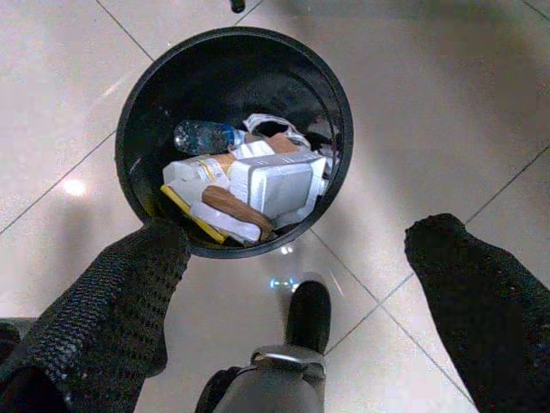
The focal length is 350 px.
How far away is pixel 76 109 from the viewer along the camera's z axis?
0.702 m

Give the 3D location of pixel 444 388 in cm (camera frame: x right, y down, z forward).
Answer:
(26.3, 28.7, 54.1)

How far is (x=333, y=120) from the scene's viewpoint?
420 millimetres

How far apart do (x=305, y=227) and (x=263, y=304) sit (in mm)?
246

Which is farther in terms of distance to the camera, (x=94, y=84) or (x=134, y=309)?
(x=94, y=84)

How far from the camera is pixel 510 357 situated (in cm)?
6.4

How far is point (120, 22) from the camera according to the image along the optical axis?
0.725 m

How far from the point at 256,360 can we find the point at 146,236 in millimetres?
230

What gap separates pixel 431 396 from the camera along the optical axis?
542 millimetres

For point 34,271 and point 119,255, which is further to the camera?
point 34,271

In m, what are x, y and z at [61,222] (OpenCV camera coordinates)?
(-0.410, 0.037, 0.666)

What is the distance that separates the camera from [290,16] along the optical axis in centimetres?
67.6

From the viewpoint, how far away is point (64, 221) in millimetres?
666

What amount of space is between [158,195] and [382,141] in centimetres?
39.1

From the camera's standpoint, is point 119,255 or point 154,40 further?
point 154,40

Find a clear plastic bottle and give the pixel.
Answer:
(207,136)

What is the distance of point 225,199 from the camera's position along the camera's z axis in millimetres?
432

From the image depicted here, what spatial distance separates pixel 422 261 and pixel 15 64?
0.923 metres
